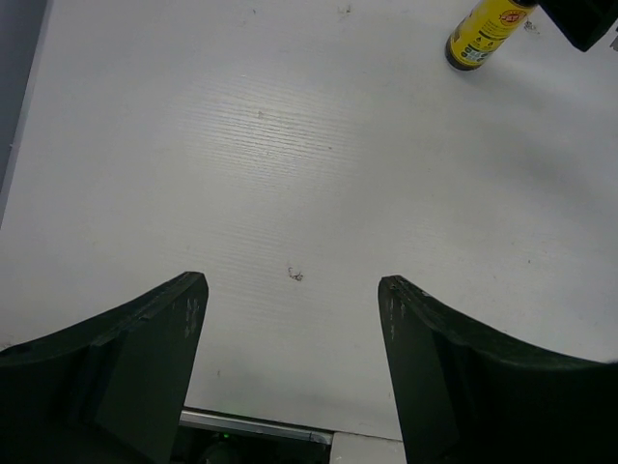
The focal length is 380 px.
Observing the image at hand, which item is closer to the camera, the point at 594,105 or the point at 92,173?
the point at 92,173

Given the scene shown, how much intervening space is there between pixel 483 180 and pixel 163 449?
366 millimetres

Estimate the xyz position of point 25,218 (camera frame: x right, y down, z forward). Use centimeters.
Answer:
(-26.2, -1.8, 35.1)

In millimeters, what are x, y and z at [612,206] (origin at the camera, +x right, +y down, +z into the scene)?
(314, -32, 380)

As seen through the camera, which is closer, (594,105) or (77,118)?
(77,118)

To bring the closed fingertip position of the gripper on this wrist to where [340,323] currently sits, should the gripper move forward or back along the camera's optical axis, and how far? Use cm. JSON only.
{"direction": "forward", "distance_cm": 21.1}

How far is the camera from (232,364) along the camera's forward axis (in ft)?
1.16

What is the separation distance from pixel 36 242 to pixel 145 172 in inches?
4.73

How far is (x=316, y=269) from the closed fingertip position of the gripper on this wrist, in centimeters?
21.4

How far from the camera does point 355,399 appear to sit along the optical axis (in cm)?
35.8

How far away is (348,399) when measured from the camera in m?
0.36

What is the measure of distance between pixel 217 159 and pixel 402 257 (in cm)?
20.2

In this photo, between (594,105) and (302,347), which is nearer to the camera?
(302,347)

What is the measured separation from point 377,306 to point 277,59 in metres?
0.26

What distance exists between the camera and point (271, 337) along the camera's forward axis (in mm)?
357

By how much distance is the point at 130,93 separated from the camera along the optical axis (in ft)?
1.19

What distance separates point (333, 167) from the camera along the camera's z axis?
1.208 ft

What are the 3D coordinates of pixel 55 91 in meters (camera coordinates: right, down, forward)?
(-0.240, -0.141, 0.359)

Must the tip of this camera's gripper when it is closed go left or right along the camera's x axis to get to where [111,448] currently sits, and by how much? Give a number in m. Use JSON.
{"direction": "left", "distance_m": 0.035}

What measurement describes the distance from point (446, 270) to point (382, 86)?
19.3 cm

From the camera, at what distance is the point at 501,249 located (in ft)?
1.22

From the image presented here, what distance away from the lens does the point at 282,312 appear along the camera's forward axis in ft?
1.18

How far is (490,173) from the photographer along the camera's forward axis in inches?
14.79

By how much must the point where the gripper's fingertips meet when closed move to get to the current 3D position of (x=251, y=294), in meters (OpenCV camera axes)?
(-0.045, 0.036, 0.208)

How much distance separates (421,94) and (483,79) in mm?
67
